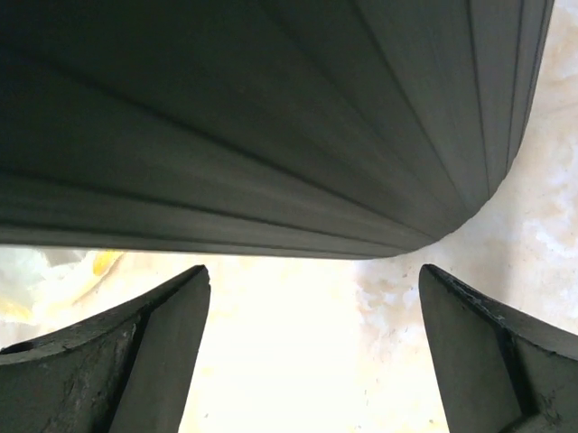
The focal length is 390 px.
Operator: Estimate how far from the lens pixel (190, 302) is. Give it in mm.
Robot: 126 mm
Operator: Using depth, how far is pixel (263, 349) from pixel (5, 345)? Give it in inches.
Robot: 12.9 in
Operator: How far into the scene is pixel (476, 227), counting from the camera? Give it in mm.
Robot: 207 mm
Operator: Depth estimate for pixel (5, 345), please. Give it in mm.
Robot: 433 mm
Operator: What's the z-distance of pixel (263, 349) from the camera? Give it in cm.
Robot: 26.6 cm
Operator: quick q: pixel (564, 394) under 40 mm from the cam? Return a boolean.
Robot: False
